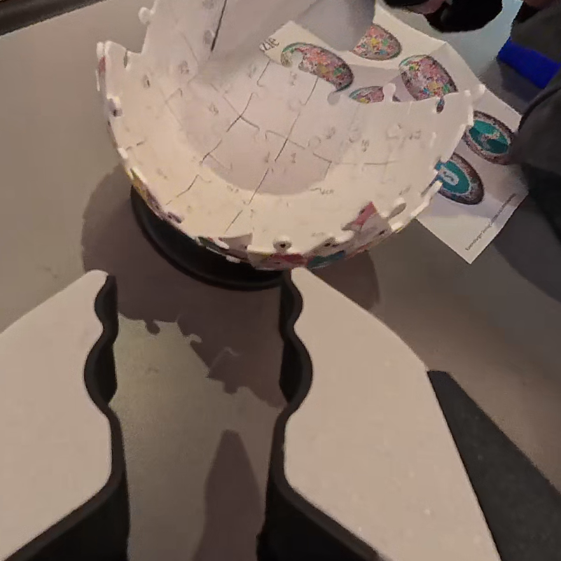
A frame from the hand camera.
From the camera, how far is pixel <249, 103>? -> Pixel <249, 103> sits about 223 millimeters away.
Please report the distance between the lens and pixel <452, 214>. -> Looks like 294 millimeters.
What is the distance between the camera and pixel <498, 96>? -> Maybe 380 millimeters.
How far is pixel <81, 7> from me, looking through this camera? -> It's about 278 millimeters away.
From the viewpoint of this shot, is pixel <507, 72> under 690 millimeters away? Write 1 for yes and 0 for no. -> 1
